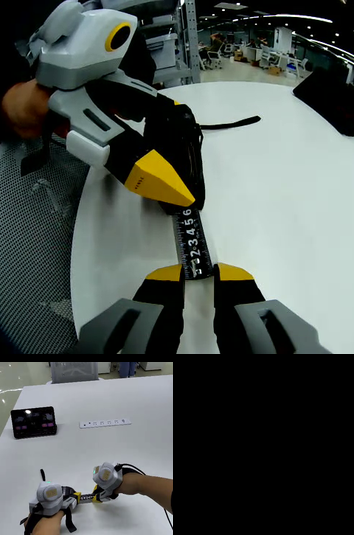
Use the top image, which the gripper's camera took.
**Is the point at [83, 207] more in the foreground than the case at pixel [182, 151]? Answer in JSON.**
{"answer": false}

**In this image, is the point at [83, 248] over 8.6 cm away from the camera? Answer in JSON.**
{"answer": true}

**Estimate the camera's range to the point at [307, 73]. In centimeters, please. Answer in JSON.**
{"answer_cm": 248.7}

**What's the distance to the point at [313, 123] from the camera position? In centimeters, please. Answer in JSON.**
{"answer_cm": 22.0}

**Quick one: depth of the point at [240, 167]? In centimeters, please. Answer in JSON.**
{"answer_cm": 18.4}

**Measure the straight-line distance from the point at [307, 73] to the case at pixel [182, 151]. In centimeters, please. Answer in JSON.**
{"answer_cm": 518.6}

